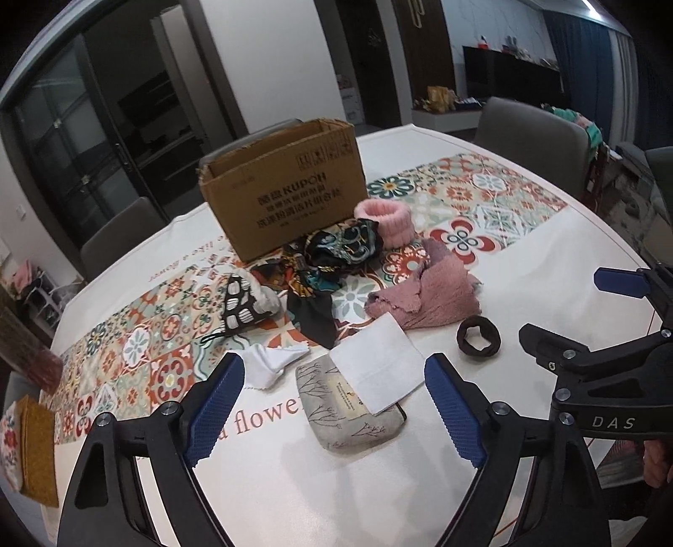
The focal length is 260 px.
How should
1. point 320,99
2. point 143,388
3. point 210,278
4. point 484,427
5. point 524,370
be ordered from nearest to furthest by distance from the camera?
point 484,427
point 524,370
point 143,388
point 210,278
point 320,99

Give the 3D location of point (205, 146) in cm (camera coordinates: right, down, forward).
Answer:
(-83.7, -91.5, 136.8)

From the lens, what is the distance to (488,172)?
0.438 meters

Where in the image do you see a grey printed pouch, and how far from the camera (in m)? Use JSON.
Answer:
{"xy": [337, 417], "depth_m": 0.200}

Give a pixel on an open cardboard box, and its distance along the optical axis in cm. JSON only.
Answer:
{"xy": [286, 185], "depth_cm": 33.8}

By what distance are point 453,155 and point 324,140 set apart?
379 mm

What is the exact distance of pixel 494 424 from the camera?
0.205 feet

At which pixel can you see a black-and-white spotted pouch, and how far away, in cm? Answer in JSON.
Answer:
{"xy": [242, 307], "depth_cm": 29.3}

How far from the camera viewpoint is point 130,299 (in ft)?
1.459

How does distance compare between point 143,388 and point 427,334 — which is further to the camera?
point 143,388

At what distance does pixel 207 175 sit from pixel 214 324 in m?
0.235

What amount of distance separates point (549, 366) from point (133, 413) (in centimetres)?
45.9

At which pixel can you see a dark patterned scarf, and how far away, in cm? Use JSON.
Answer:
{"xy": [332, 261], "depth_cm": 30.5}

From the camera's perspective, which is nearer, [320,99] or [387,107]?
[320,99]

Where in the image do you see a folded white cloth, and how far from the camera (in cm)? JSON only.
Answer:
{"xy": [381, 368], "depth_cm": 23.4}

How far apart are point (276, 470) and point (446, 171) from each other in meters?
0.572

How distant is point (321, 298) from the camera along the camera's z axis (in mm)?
301

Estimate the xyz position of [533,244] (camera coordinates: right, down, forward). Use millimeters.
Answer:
(296, -62, 295)

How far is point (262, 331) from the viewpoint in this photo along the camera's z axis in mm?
310

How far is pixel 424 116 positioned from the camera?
2011 millimetres

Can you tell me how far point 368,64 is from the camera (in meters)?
2.301

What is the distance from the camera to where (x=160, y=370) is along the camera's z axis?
0.989ft

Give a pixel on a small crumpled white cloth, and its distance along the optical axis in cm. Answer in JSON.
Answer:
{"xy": [274, 364], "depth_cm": 26.1}
